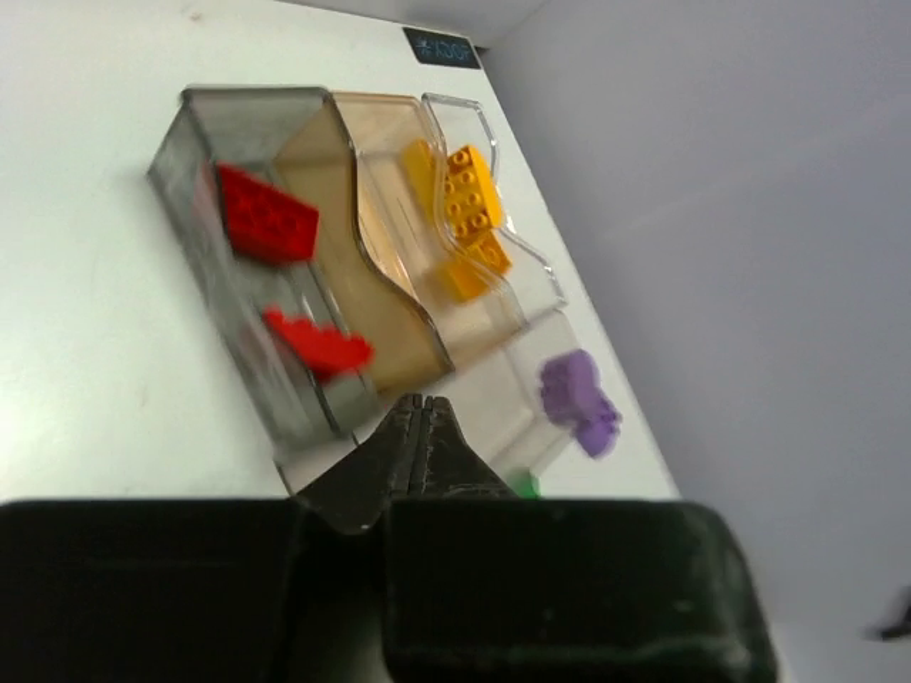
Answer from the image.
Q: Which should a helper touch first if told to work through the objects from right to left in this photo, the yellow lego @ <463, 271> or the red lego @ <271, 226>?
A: the yellow lego
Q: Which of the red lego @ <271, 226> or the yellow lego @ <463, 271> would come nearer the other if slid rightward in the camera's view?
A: the red lego
